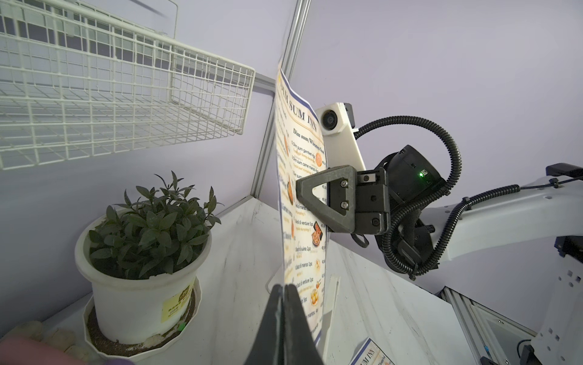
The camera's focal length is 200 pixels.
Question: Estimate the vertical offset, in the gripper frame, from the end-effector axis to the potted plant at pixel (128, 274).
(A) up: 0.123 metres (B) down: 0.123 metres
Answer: (B)

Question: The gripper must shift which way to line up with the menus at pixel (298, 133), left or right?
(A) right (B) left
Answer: (A)

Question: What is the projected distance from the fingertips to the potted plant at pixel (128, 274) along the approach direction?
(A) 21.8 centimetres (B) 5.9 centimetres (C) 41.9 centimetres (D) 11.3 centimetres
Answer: (D)

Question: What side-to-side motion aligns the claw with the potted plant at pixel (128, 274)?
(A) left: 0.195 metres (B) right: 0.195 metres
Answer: (A)

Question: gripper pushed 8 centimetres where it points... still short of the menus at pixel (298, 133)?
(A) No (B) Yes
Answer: (B)

